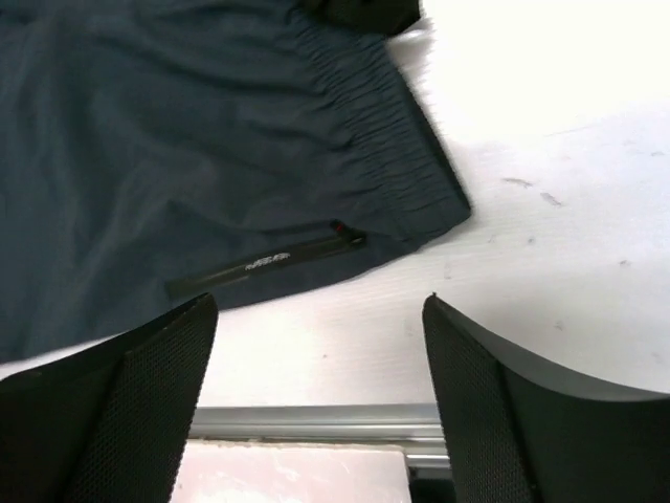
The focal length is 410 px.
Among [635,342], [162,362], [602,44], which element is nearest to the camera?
[162,362]

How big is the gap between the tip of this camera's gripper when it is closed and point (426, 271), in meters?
0.133

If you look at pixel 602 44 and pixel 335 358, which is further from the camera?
pixel 335 358

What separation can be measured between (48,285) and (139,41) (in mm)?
230

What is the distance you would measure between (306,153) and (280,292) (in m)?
0.101

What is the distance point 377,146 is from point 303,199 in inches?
2.24

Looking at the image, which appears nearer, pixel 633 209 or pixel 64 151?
pixel 633 209

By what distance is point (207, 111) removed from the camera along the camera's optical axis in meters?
0.268

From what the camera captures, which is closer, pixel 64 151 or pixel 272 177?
pixel 272 177

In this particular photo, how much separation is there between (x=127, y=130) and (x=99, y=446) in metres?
0.273

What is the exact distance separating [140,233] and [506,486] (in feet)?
0.997

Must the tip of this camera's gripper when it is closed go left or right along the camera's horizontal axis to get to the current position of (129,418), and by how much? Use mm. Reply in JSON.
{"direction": "left", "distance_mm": 38}

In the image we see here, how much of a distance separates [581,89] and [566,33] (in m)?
0.030

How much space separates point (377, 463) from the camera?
0.304 meters

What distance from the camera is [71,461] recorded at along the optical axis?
68 millimetres

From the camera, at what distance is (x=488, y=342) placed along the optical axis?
0.100 m

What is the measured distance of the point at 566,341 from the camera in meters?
0.249

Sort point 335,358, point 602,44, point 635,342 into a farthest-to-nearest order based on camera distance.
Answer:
1. point 335,358
2. point 635,342
3. point 602,44

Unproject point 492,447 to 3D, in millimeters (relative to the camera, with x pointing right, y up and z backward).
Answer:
(32, -39, -84)

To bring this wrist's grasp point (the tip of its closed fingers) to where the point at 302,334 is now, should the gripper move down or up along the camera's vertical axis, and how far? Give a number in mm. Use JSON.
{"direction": "down", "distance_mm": 40}

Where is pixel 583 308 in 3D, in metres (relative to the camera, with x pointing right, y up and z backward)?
(0.148, -0.030, -0.242)

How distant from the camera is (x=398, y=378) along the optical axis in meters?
0.289

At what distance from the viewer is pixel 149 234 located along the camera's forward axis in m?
0.310

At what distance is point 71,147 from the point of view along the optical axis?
1.023 feet

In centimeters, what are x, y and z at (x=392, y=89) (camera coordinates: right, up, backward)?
(3.2, 9.6, -23.2)

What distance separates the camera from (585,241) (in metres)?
0.233

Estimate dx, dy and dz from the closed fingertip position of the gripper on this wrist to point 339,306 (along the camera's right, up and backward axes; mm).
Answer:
(9, -18, -140)
